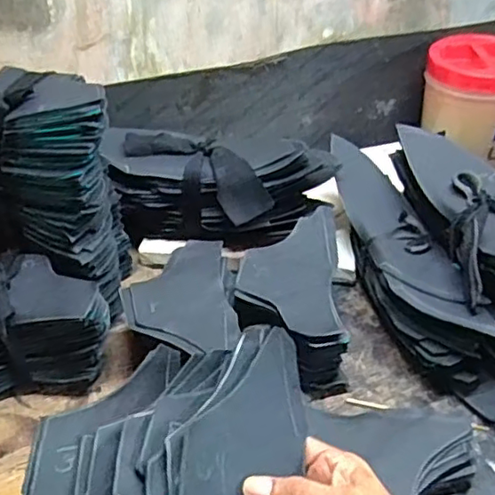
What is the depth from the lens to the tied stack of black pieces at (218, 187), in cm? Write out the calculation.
Edges: (101, 153), (336, 166)
Physical span parallel to the image plane ≈ 23.6 cm
Span in pixels = √((336 - 101)² + (166 - 153)²) = 235 px
Focal length ≈ 600 px
Distance = focal length · physical span / span in pixels = 600 · 23.6 / 235 = 60.3 cm
